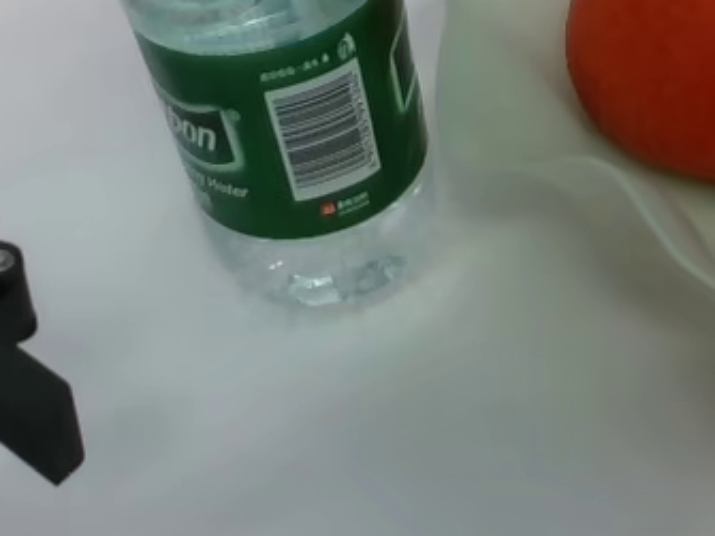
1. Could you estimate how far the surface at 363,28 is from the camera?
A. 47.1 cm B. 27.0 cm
B
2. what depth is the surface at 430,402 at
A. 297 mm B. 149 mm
A
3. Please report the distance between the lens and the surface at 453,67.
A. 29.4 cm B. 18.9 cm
A
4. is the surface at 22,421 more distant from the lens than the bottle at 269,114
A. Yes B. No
B
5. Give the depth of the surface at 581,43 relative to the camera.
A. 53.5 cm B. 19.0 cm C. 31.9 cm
C
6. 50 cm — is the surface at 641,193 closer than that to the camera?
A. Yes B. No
A
